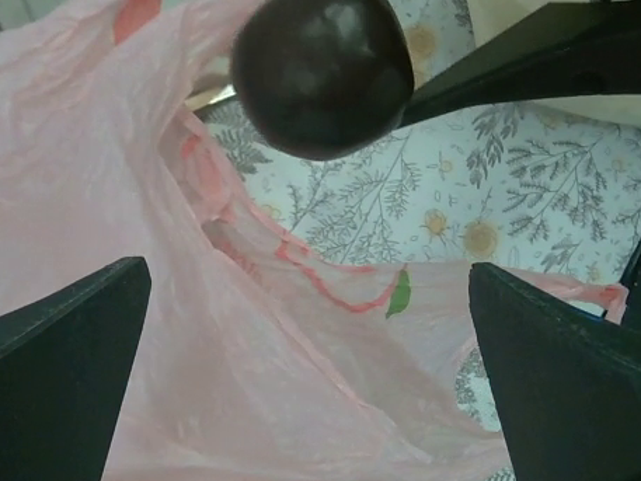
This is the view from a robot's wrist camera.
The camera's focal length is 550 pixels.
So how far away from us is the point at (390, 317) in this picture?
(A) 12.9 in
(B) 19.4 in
(A)
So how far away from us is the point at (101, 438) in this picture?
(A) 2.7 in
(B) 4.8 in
(B)
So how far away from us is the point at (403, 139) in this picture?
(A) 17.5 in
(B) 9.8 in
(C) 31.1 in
(A)
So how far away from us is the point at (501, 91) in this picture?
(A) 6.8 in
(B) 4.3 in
(A)
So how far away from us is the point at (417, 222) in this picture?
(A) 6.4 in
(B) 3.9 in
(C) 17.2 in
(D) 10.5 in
(C)
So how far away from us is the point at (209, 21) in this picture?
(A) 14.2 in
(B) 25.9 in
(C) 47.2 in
(A)
